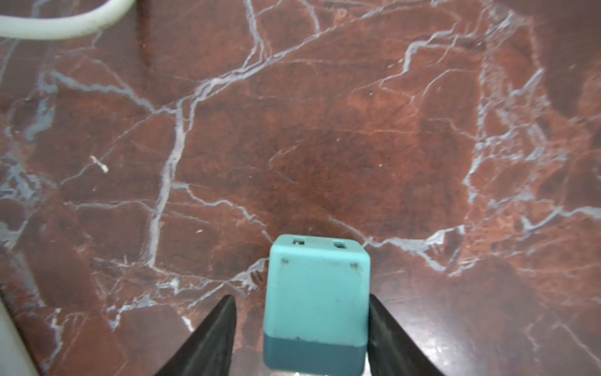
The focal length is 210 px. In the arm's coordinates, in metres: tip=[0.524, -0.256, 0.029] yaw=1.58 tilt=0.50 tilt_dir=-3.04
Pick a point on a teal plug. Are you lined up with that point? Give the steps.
Teal plug: pixel (318, 276)
Where the gripper would land: (299, 305)
Error right in the picture ~ 0.007 m
Error up in the picture ~ 0.019 m
Picture right, in the arm's axes = (cos(yaw), sin(yaw)) = (cos(1.58), sin(1.58)) = (-0.009, 1.000)
Picture up, in the arm's axes = (-sin(yaw), cos(yaw)) = (-1.000, -0.009)
Move = error right * picture right + error up * picture up = 0.007 * (-0.009, 1.000) + 0.019 * (-1.000, -0.009) = (-0.019, 0.007) m
Goal = tip + move = (0.524, -0.256) + (-0.019, 0.007) = (0.505, -0.249) m
Length of the move = sqrt((-0.019)**2 + 0.007**2) = 0.02025 m
Lined up (within 0.02 m)? 0.02025 >= 0.02, so no
